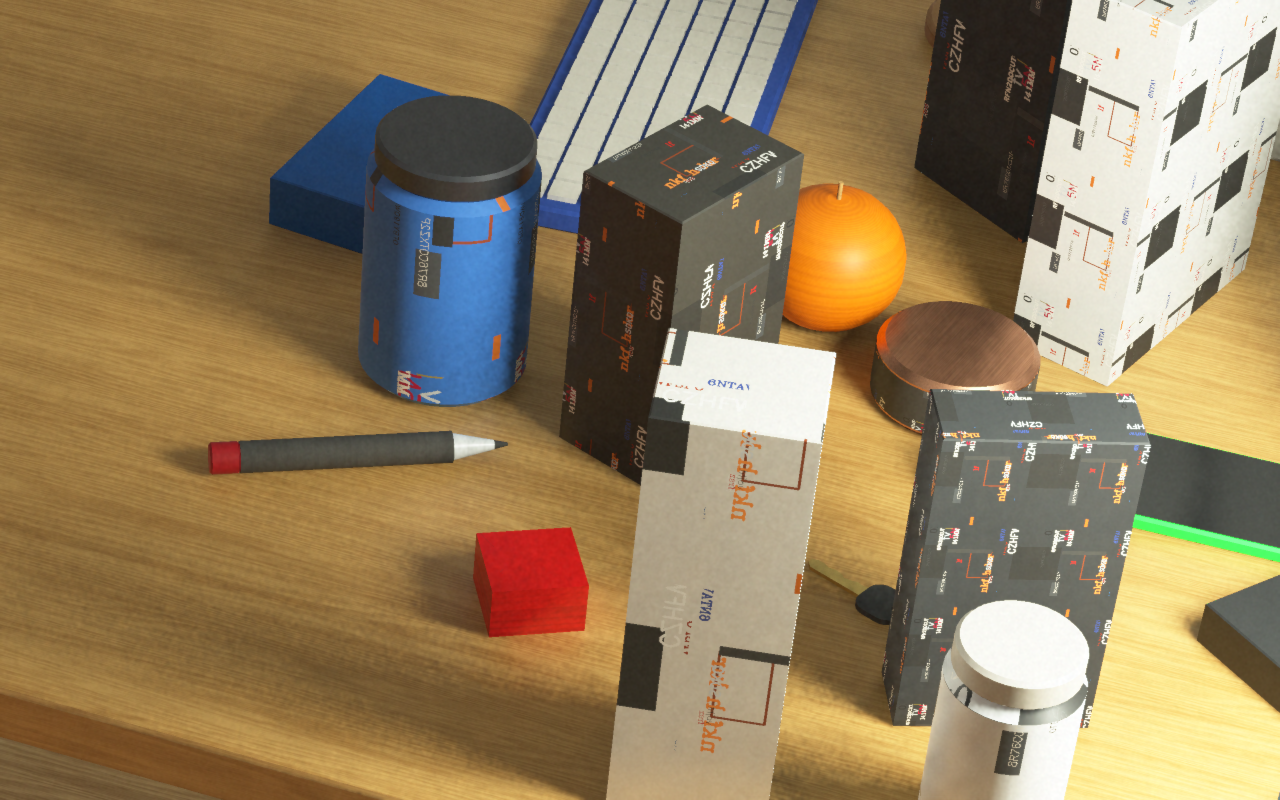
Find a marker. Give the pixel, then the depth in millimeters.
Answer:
(344, 451), 1639 millimeters

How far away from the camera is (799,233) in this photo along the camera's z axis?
174.0 centimetres

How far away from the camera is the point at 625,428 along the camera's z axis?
164.8 centimetres

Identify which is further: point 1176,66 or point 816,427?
point 1176,66

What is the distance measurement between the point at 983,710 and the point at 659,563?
0.487 ft

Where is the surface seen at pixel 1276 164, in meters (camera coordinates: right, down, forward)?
(0.373, -0.138, 1.963)

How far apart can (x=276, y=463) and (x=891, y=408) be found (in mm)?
318

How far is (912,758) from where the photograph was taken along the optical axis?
1.513 m

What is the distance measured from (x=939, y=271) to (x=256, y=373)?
0.388 meters

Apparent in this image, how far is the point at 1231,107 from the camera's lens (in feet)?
5.709

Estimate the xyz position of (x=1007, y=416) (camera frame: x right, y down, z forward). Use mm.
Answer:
(159, 7, 1450)

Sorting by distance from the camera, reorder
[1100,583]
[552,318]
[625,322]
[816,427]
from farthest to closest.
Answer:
1. [552,318]
2. [625,322]
3. [1100,583]
4. [816,427]

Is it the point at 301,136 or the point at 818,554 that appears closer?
the point at 818,554

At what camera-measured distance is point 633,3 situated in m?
2.023

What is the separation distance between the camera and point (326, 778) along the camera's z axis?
1.468 meters

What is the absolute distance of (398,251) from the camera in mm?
1644

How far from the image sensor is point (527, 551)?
1566mm

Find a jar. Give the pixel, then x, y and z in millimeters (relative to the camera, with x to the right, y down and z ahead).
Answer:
[449,250], at (-93, -73, 1634)

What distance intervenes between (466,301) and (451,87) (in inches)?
12.89
